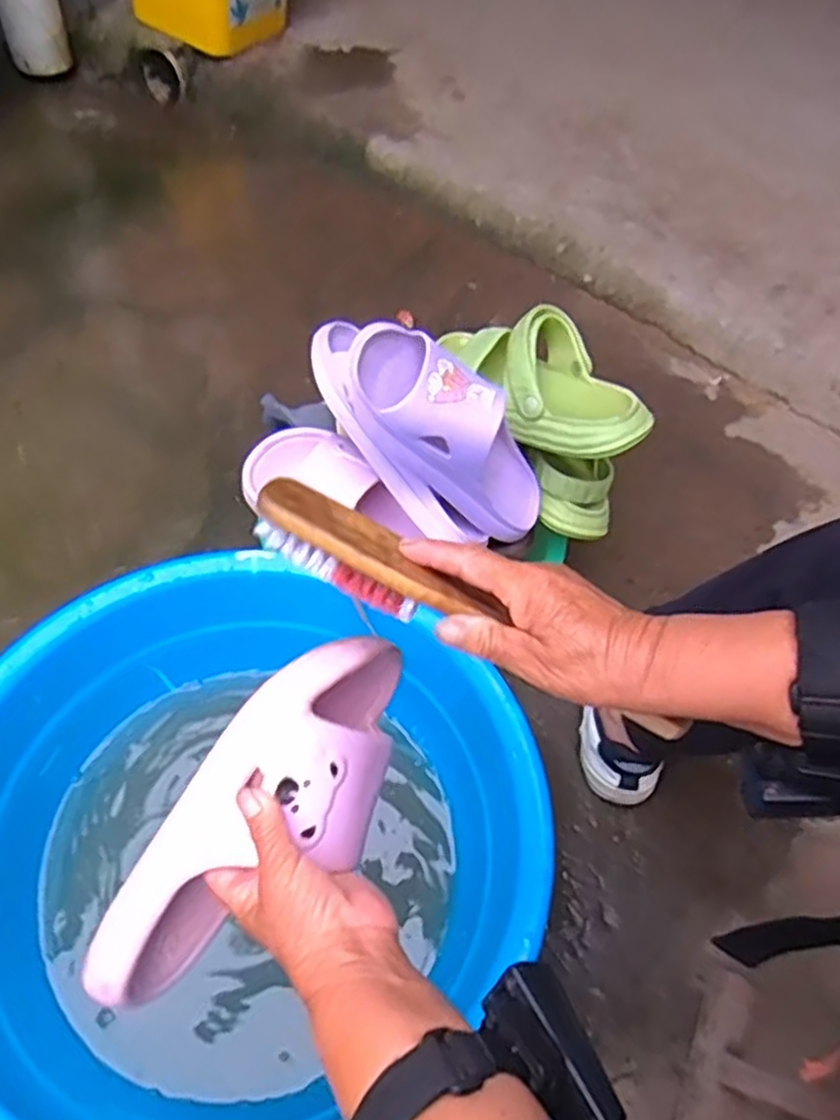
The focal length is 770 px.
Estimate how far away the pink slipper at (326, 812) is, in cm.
44.4
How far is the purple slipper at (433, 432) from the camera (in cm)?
66.7
